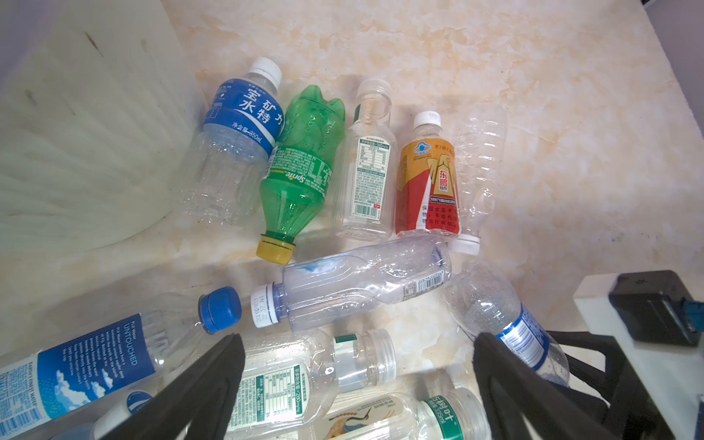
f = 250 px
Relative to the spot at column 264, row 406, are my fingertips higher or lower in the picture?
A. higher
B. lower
A.
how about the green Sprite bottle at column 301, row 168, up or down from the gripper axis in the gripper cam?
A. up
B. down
A.
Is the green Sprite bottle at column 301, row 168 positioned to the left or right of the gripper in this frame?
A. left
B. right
A.
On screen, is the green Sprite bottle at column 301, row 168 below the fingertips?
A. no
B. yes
A.
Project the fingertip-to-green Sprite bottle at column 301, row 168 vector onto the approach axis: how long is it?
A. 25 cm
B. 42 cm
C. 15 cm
C.
